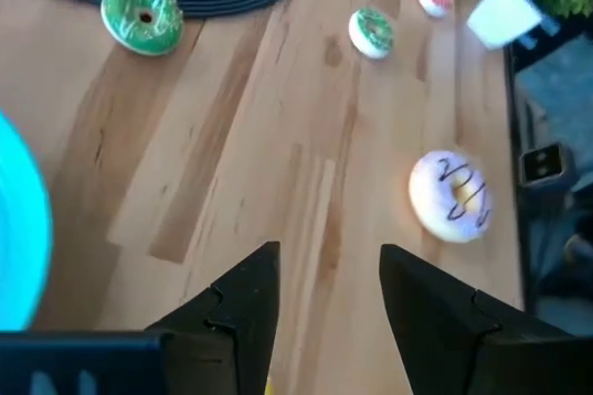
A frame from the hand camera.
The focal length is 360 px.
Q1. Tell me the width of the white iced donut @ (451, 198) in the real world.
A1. The span of the white iced donut @ (451, 198) from edge to edge is 3.3 inches.

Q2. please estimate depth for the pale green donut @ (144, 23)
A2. From the viewpoint of this photo, the pale green donut @ (144, 23) is 8.9 inches away.

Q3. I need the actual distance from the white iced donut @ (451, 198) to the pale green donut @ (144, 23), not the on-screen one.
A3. The 3D distance between the white iced donut @ (451, 198) and the pale green donut @ (144, 23) comes to 10.4 inches.

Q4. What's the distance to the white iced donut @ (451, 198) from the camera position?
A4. The image puts the white iced donut @ (451, 198) at a depth of 11.9 inches.

